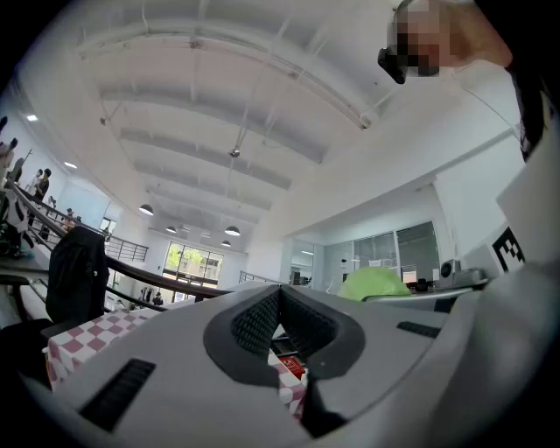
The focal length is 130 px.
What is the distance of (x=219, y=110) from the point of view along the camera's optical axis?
1927 mm

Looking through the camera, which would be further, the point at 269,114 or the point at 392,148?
the point at 269,114

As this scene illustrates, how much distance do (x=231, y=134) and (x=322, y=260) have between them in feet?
15.798

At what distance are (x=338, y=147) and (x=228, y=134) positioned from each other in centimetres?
239.0

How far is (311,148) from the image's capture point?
2647 mm

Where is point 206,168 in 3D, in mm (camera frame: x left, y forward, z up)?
(2258, 3610, 1653)

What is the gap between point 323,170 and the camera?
2622mm

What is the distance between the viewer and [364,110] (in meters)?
1.445

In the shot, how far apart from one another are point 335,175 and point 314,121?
108.6cm

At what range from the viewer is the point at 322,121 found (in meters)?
1.998

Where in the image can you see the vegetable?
[374, 284]

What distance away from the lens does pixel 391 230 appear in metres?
2.806

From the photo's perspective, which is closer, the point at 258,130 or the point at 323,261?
the point at 258,130

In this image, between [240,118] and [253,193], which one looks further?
[253,193]

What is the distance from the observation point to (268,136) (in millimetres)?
2291

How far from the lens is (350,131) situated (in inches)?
79.99

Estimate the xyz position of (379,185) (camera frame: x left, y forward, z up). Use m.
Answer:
(-1.265, 1.410, 0.468)

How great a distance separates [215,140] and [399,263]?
532.1 centimetres
